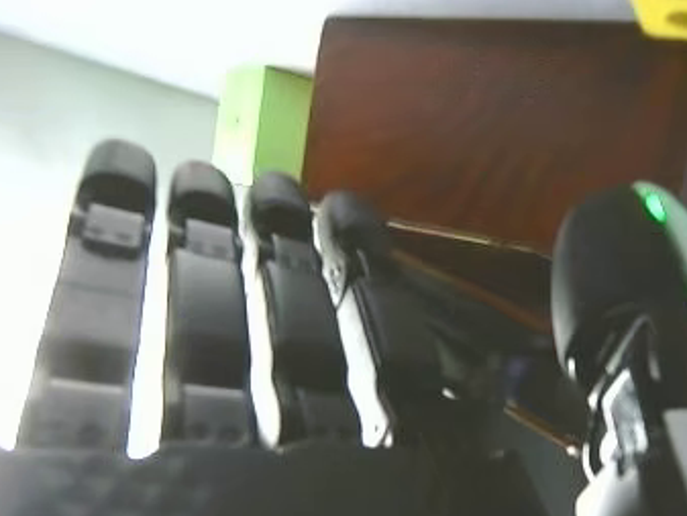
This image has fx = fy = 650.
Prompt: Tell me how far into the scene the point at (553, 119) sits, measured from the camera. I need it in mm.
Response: Roughly 181 millimeters from the viewpoint.

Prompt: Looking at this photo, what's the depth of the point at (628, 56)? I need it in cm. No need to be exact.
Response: It's roughly 17 centimeters from the lens.

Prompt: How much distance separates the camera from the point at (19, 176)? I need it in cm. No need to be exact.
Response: The camera is 43 centimeters from the point at (19, 176).

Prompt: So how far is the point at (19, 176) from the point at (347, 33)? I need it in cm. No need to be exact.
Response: ~29 centimeters

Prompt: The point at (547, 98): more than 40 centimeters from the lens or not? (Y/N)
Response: N

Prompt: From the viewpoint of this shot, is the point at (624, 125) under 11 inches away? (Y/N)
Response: Y

